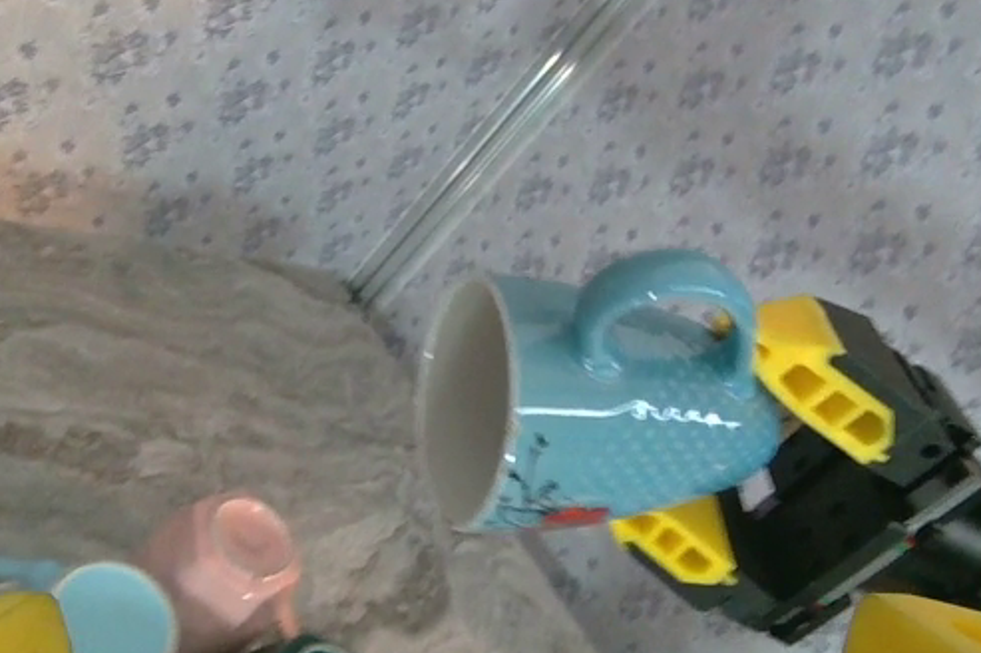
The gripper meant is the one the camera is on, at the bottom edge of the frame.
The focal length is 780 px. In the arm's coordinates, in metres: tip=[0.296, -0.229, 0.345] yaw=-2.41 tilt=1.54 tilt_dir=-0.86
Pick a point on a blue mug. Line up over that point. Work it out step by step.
Blue mug: pixel (593, 417)
Spot straight below the gripper: below the image
Error right in the image ≈ 0.059 m
Error up in the image ≈ 0.120 m
Image right, in the arm's axes = (cos(yaw), sin(yaw)) = (cos(-2.41), sin(-2.41)) = (-0.744, -0.668)
Image up, in the arm's axes = (-sin(yaw), cos(yaw)) = (0.668, -0.744)
Move = error right × image right + error up × image up = 0.059 × (-0.744, -0.668) + 0.120 × (0.668, -0.744) = (0.036, -0.129) m
New position = tip + move = (0.296, -0.229) + (0.036, -0.129) = (0.332, -0.358) m
Length of the move = √(0.036² + (-0.129)²) = 0.134 m
Lined up before moving (within 0.02 m)? 0.134 ≥ 0.02, so no
